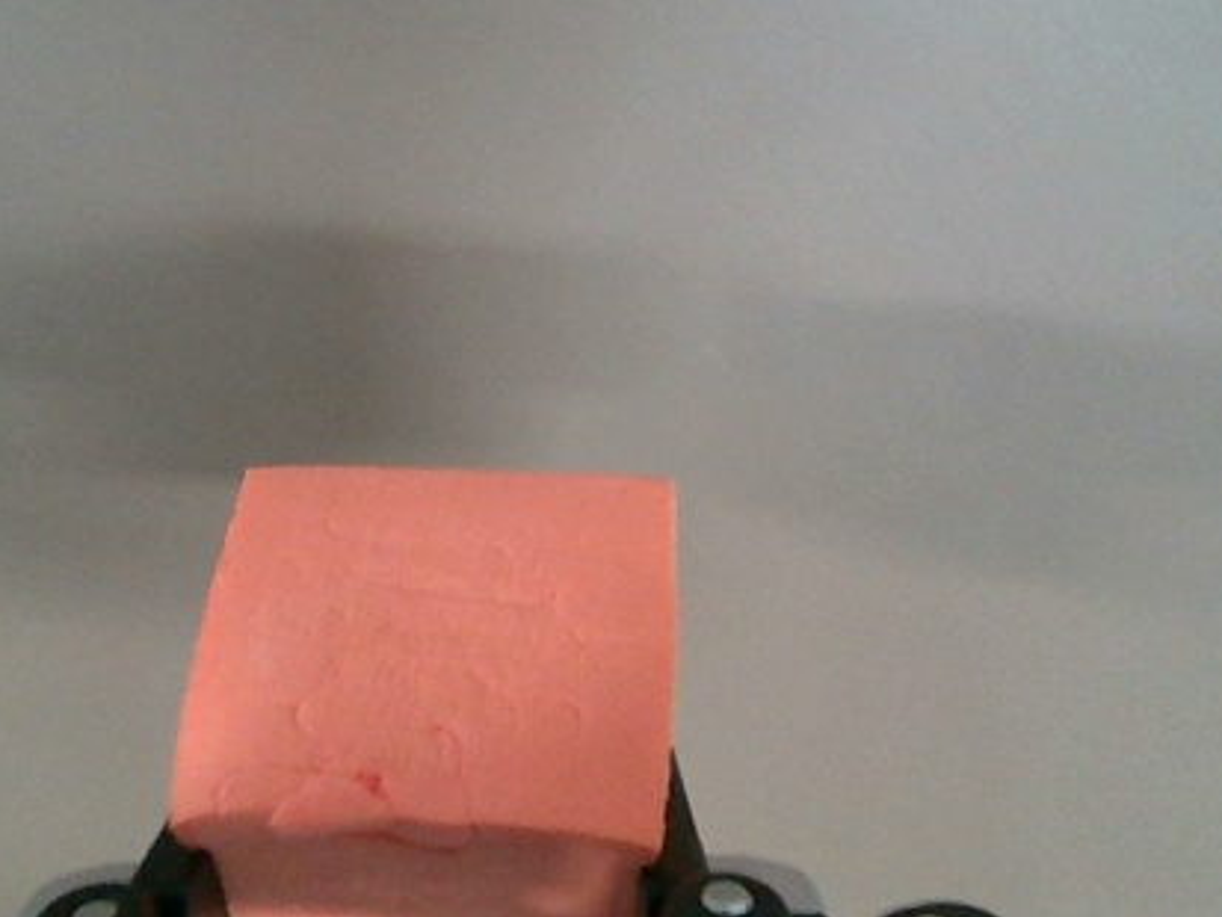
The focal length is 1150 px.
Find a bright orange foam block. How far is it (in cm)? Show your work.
Position in the image: (427, 729)
Edges: (179, 754), (666, 779)
Size in pixels = sqrt((666 - 179)^2 + (779 - 754)^2) = 488 px
Physical size ≈ 5.4 cm
Depth = focal length * physical size / size in pixels = 1150 * 5.4 / 488 = 12.7 cm
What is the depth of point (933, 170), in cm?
27.3
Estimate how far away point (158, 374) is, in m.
0.318
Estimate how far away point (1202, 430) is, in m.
0.296
